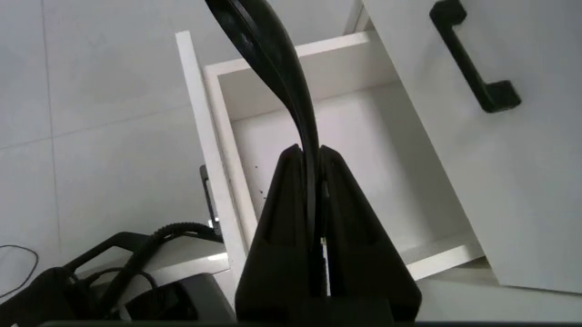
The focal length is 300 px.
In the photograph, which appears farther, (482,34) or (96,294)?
(96,294)

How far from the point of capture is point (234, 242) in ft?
0.95

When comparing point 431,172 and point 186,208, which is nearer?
point 431,172

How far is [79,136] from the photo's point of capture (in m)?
0.87

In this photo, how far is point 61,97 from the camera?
2.962 feet

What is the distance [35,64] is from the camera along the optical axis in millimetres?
932

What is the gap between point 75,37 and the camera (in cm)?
95.3

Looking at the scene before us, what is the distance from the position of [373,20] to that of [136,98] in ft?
2.56

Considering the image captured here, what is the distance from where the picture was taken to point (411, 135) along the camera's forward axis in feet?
1.62

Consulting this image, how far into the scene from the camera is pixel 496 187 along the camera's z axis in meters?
0.26

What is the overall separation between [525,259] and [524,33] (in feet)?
0.60

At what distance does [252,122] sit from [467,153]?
0.33 metres

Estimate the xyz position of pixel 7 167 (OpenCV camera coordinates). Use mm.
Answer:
(-822, 3, 854)

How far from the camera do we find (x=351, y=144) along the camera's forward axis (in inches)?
19.53

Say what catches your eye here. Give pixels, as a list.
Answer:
- spoon [263, 64]

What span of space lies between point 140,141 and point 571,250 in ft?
3.04

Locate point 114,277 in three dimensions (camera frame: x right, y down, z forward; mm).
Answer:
(-330, 211, 554)

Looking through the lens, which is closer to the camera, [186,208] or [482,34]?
[482,34]
